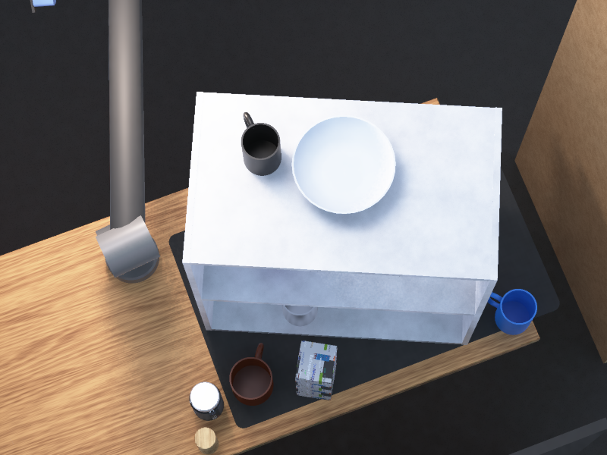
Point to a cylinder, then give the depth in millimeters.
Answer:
(206,440), 2962 millimeters

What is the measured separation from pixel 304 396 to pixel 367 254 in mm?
578

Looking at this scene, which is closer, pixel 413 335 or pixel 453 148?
pixel 453 148

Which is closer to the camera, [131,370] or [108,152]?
[131,370]

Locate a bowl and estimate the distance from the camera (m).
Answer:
(344, 164), 2.617 m

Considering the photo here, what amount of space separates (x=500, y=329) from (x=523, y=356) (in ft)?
2.564

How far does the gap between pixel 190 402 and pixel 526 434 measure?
3.794 ft

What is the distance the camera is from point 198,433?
2.966 metres

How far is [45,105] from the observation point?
4052mm

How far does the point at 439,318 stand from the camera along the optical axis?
3.097m

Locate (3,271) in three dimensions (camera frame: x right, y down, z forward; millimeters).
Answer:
(-613, 89, 3147)

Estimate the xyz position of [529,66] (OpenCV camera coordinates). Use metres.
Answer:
(0.598, -0.426, 4.066)

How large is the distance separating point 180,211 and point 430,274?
0.774 m

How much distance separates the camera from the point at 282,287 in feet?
9.322

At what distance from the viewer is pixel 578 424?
150.02 inches

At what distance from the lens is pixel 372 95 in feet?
13.286

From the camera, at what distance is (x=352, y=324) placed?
309.6 cm

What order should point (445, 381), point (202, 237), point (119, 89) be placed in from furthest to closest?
point (445, 381), point (119, 89), point (202, 237)

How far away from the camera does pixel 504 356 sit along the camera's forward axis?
385.8 centimetres
